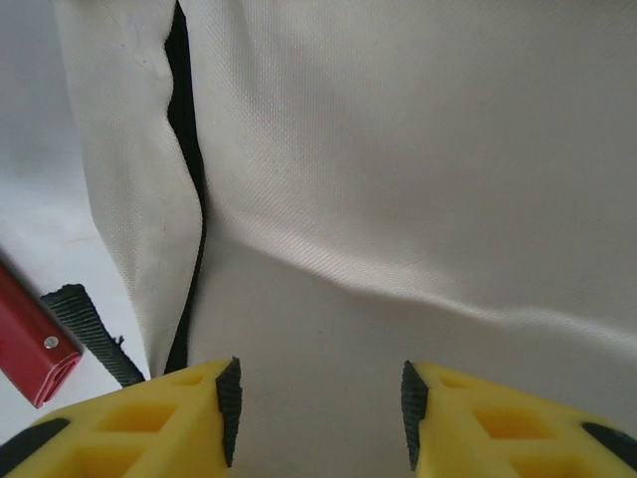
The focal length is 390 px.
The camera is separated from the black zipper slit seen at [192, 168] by 13.8 cm.
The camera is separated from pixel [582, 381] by 11.2 cm.
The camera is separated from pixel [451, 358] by 12.7 cm.
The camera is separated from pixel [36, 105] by 18.3 cm.
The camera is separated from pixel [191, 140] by 13.4 cm.
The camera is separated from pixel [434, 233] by 11.6 cm.
